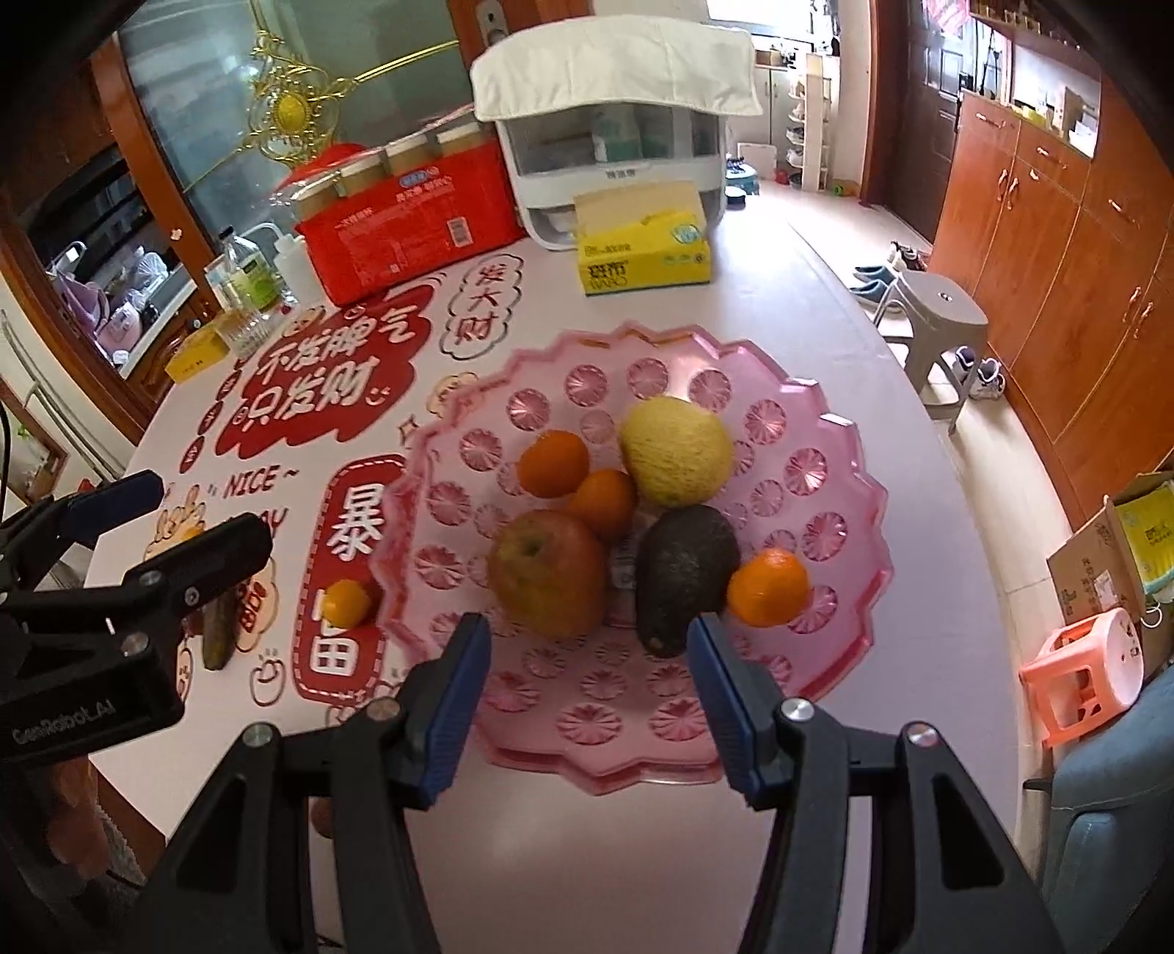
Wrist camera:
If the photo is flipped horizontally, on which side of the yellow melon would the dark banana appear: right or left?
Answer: Right.
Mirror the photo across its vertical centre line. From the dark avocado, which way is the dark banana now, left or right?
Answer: Right.
